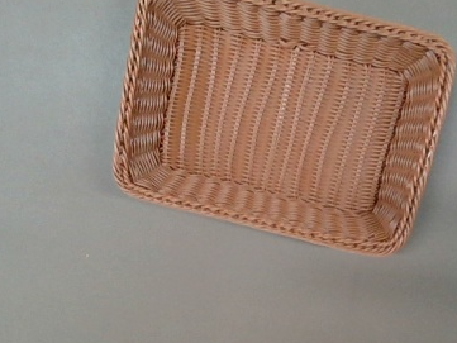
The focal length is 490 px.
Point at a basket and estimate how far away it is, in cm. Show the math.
Position in the image: (280, 114)
Edge pixels: (126, 76), (433, 153)
Span in pixels = sqrt((433 - 126)^2 + (153 - 76)^2) = 317 px
Actual span ≈ 34.5 cm
Distance = focal length * actual span / span in pixels = 490 * 34.5 / 317 = 53.3 cm
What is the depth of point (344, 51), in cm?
56.1
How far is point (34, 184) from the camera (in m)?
0.626
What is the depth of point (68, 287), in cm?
65.2
